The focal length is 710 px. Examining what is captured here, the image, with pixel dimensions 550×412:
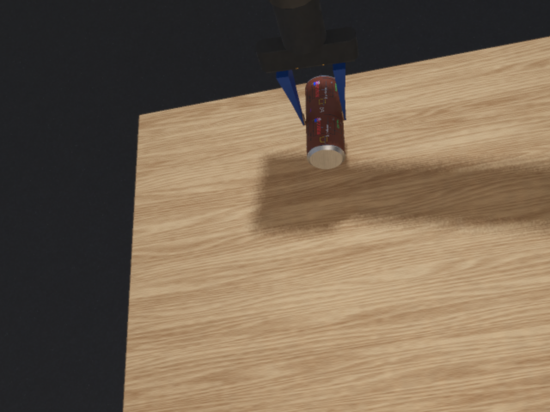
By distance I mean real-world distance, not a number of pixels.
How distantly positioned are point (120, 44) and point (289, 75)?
6.087 feet

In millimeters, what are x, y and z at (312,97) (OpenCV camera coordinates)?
(53, -154, 1001)

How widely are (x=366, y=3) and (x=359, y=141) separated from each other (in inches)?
57.25

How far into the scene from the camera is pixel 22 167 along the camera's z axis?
93.88 inches

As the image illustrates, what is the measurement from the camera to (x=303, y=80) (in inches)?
91.74

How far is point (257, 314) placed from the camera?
3.353 ft

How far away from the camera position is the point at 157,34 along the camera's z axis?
2.60 meters

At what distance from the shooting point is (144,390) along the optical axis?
3.271ft

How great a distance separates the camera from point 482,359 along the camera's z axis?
91.6cm

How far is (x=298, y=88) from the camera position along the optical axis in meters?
1.24

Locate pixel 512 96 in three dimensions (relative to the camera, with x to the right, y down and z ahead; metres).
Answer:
(0.385, -0.178, 1.133)

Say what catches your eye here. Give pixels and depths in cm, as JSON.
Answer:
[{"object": "can", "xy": [324, 124], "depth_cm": 96.6}]

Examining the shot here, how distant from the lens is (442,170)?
1086 mm
